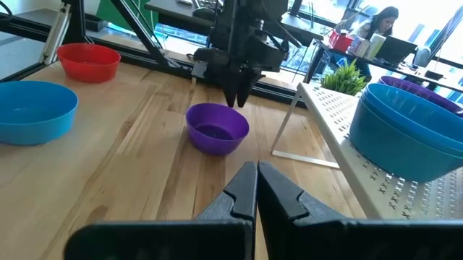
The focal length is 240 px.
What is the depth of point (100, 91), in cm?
48.2
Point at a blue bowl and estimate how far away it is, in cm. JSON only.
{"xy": [39, 103], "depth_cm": 38.0}
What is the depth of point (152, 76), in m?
0.60
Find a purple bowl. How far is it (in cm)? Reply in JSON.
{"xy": [218, 125], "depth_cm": 48.2}
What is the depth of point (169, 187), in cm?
33.5
